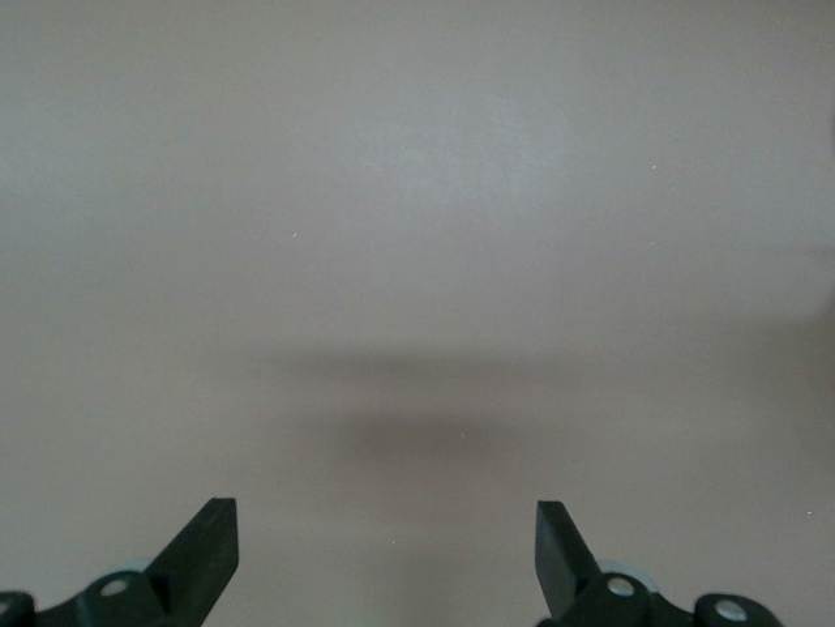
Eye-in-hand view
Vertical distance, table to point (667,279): 0 in
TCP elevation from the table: 15 in
